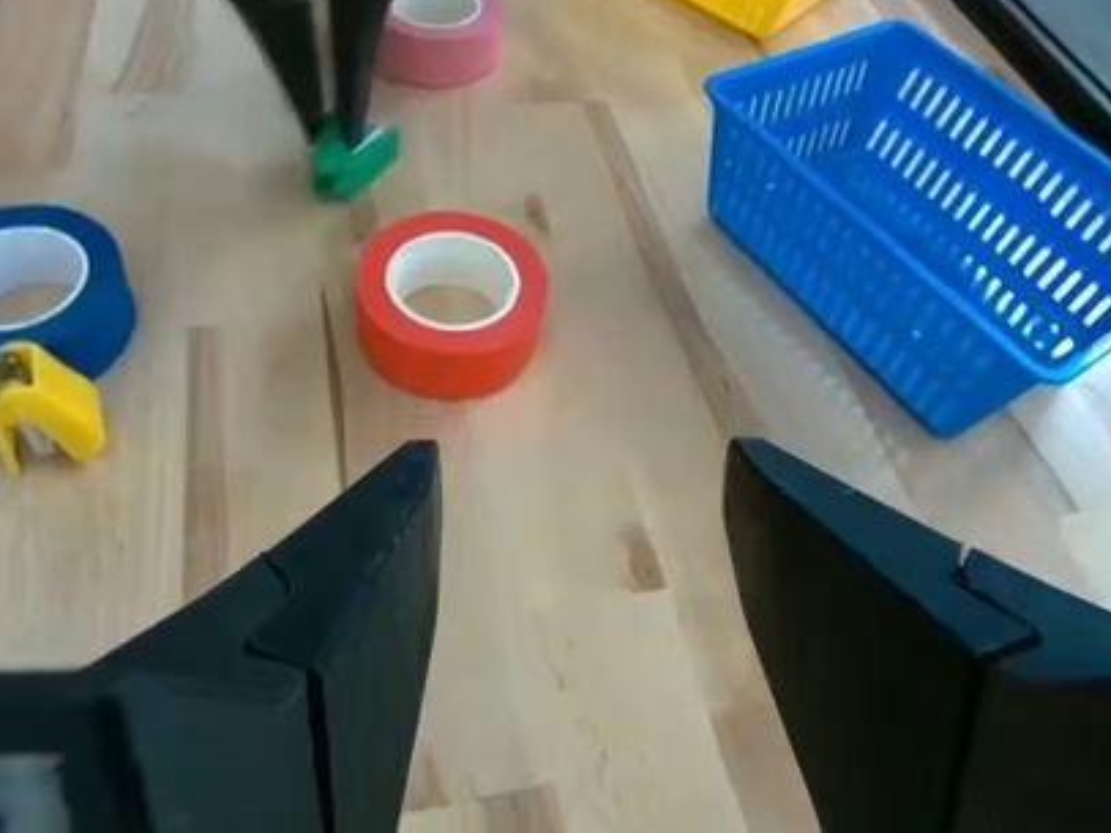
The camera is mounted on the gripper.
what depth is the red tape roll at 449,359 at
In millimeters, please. I'd say 267 millimeters.
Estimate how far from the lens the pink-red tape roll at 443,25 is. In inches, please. The depth is 14.7 inches.
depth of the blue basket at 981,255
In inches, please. The depth is 13.9 inches.
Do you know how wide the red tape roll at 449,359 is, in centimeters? I'd estimate 5.7 centimeters.
